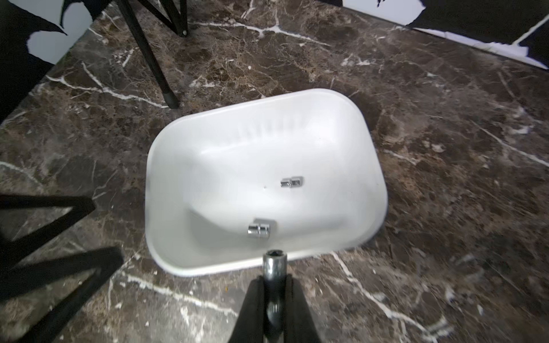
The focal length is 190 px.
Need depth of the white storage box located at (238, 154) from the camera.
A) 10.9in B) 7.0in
A
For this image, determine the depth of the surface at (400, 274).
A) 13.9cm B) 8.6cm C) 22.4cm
C
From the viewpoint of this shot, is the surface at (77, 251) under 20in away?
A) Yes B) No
A
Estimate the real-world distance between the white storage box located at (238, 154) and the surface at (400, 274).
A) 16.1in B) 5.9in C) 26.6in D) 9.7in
D
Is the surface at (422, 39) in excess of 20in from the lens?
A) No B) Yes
A
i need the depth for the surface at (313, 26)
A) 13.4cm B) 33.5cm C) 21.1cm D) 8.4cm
B
